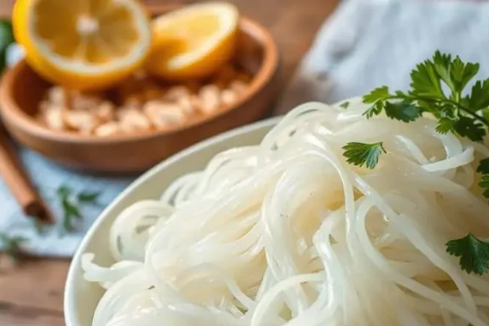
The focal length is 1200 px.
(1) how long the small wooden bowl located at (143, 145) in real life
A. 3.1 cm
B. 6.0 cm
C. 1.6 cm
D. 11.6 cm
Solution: D.
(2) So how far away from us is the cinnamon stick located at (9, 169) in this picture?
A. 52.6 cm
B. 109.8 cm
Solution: A.
